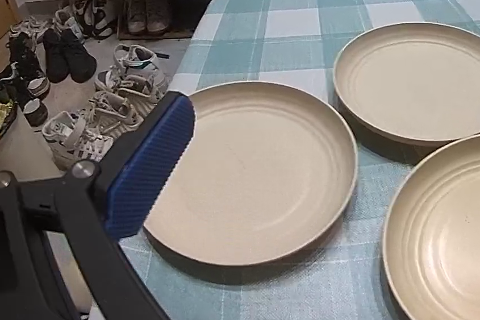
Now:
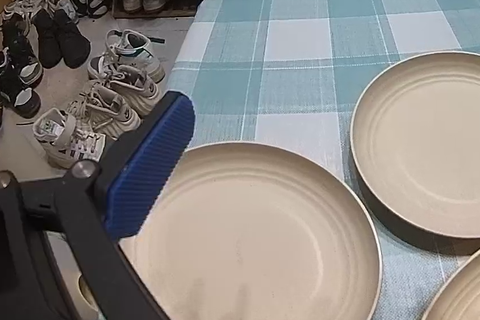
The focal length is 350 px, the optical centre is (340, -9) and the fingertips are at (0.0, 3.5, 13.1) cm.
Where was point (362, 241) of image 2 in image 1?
[342, 148]
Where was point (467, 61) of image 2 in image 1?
[431, 29]
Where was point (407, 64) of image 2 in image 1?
[378, 31]
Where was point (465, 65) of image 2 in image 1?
[430, 33]
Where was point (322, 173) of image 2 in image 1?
[310, 100]
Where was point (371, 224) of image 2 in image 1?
[351, 136]
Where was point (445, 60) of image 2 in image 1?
[412, 29]
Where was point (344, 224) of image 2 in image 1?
[328, 140]
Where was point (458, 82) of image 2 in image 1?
[423, 46]
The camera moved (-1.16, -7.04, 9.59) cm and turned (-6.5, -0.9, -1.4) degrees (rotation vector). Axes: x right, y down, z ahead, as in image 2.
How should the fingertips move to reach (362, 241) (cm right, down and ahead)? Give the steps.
In image 1: (342, 148)
Lens distortion: too large to triangulate
Estimated depth ~ 19.5 cm
Right of the camera ~ 1.5 cm
Down from the camera ~ 17.2 cm
From the fingertips = (right, down, depth) - fingertips = (1.5, 17.2, 19.5) - (0.0, 3.5, 13.1) = (1.5, 13.7, 6.4) cm
Would closing now pinch that exact spot? no
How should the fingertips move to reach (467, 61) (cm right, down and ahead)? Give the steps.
In image 1: (431, 29)
Lens distortion: small
Corrected for the turn = (431, 29) rotated by (6.5, 0.9, 1.4) degrees = (436, -9)
Disparity in y = -9 - 61 = -70 px
Pixels from centre = -9 - (-9) = 0 px
Depth = (focal length * move down - pixels from centre * move ahead) / disparity = (350 * (-7.04) - 0 * 9.59) / (-70) = (-2464 - 0) / (-70) = -2464 / (-70) = 35.2 cm
Right of the camera ~ 13.5 cm
Down from the camera ~ 7.4 cm
From the fingertips = (right, down, depth) - fingertips = (13.5, 7.4, 35.2) - (0.0, 3.5, 13.1) = (13.5, 3.9, 22.1) cm
Would closing now pinch that exact spot? no
